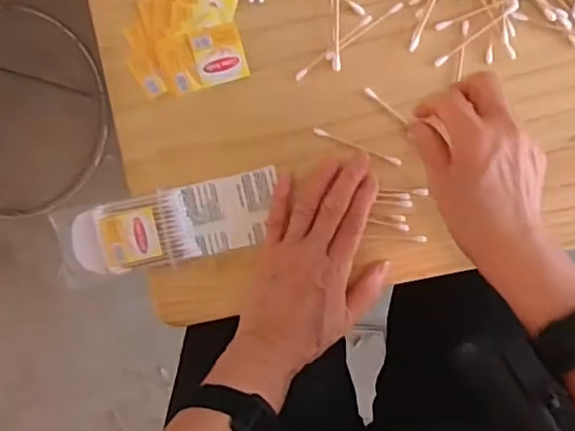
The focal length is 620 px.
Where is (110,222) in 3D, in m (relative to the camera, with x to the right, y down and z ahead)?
(-0.139, 0.005, 0.483)

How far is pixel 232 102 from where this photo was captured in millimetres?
480

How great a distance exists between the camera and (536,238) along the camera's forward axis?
37.2 centimetres

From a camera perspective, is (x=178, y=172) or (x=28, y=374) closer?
(x=178, y=172)

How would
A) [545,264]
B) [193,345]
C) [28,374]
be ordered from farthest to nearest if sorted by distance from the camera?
[28,374], [193,345], [545,264]

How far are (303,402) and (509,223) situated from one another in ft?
0.827

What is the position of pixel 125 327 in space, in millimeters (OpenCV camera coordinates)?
(-266, 185, 1011)

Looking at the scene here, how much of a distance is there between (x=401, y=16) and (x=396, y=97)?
0.060 metres

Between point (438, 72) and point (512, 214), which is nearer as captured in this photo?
point (512, 214)

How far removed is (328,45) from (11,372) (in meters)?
0.834

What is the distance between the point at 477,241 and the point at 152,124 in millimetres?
261

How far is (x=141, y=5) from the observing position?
476mm

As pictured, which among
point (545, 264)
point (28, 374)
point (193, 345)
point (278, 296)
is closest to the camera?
point (545, 264)

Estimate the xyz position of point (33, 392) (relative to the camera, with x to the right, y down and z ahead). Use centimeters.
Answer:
(-42.5, 29.6, 102.9)

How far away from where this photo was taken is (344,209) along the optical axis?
1.499 feet

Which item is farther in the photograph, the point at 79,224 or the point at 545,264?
the point at 79,224

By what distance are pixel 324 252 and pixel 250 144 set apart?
0.107m

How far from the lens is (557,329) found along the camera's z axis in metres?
0.350

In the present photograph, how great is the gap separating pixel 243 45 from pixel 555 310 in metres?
0.288

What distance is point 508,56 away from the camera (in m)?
0.454

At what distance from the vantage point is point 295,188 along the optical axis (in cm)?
47.4

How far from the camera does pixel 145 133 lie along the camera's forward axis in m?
0.487

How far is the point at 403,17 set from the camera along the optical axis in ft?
1.509
